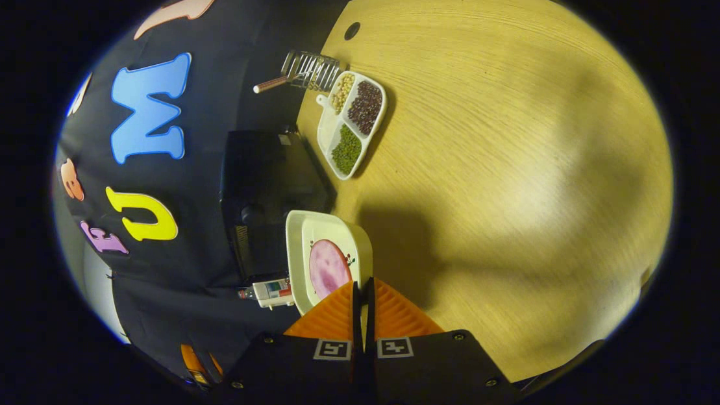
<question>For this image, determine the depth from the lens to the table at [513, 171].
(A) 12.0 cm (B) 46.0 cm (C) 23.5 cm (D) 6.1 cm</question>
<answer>(A)</answer>
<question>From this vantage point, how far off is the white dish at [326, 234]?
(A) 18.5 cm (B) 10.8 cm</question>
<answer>(A)</answer>
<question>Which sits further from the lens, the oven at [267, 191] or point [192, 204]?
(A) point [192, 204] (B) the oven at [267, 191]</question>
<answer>(A)</answer>
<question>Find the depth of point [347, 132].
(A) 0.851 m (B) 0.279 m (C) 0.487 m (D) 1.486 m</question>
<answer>(B)</answer>
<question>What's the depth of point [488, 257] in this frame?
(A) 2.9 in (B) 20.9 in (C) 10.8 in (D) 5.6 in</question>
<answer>(D)</answer>
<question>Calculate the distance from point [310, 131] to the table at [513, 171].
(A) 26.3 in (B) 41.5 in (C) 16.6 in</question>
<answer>(C)</answer>
